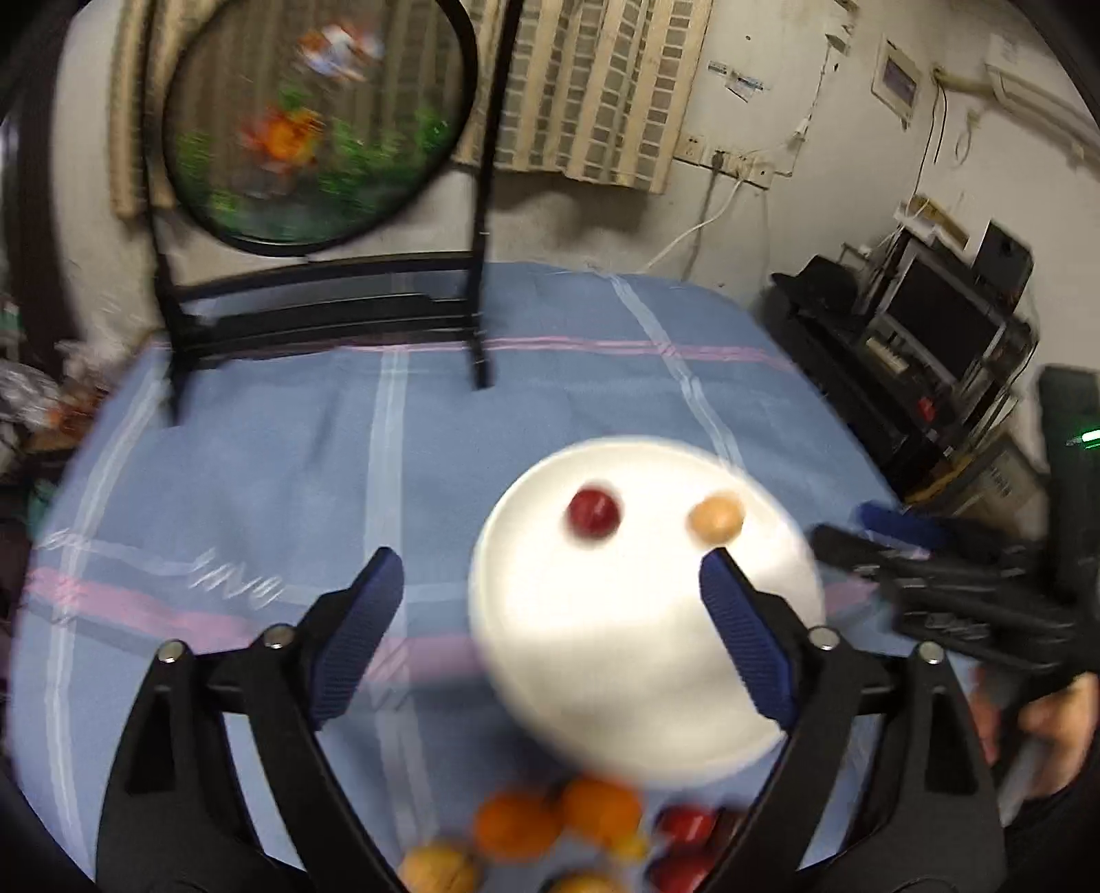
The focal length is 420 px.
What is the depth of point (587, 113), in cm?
67.4
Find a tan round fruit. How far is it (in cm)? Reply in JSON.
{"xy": [717, 519], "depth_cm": 29.6}
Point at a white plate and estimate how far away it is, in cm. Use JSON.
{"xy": [619, 674], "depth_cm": 23.2}
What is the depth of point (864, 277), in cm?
103.4
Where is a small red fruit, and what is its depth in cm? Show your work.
Location: (593, 514)
Endpoints: (566, 510), (620, 516)
Span in pixels = sqrt((620 - 566)^2 + (516 - 510)^2) = 54 px
Actual span: about 3.8 cm
Depth = focal length * actual span / span in pixels = 420 * 3.8 / 54 = 29.6 cm
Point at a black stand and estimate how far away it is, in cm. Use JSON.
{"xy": [331, 303], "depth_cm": 37.1}
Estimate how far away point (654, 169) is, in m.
0.800
